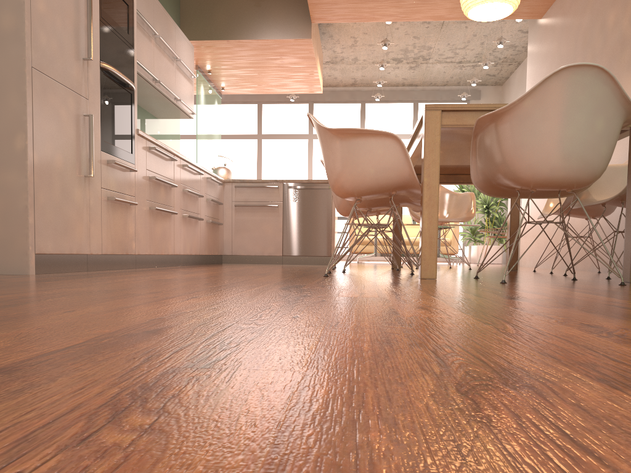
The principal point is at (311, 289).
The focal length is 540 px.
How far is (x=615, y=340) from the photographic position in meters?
0.71

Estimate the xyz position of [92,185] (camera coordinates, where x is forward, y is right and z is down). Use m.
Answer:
(2.92, -1.17, -0.56)

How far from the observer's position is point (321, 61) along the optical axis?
808cm

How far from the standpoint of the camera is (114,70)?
3.07 m

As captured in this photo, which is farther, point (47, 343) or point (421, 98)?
point (421, 98)

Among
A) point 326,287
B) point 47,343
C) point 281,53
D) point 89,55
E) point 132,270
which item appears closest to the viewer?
point 47,343

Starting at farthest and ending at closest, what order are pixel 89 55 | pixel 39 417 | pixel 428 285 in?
pixel 89 55
pixel 428 285
pixel 39 417

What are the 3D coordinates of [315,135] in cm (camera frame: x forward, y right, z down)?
(1074, 9, -303)

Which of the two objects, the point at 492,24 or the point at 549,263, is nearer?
the point at 549,263

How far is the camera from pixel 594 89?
214cm

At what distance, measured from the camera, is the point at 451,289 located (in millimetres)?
1760

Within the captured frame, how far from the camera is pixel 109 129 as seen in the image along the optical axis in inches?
122

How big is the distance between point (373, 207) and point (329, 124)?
7.71m

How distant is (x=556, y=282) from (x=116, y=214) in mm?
2412

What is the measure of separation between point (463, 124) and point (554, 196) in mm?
618

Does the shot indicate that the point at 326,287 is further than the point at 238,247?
No

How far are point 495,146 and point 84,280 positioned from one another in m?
1.80

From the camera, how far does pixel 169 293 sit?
1418mm

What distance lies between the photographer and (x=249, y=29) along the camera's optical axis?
20.9ft

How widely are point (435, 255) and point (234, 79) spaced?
246 inches

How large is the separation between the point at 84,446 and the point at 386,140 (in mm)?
2508

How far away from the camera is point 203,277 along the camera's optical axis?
240 centimetres

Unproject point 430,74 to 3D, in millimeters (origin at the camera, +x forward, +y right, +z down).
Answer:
(9816, 2148, -3884)
